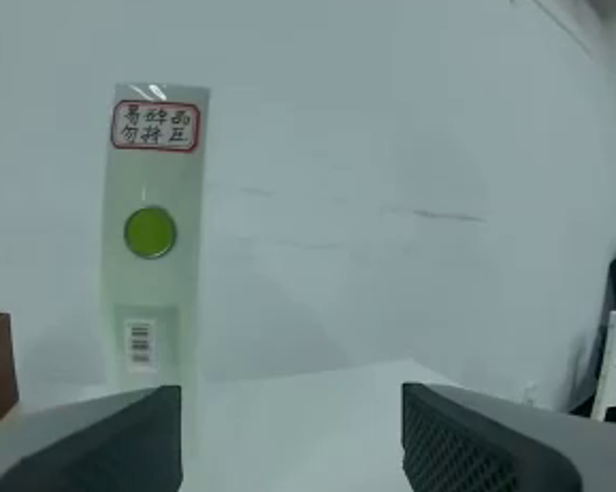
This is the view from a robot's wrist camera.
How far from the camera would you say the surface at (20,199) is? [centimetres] 47.2 cm
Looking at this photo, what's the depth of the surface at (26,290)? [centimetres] 48.9 cm
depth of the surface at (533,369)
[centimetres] 120.6 cm
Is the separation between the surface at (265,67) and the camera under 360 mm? no
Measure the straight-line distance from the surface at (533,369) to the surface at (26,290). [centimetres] 173.5 cm
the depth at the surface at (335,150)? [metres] 0.726 m
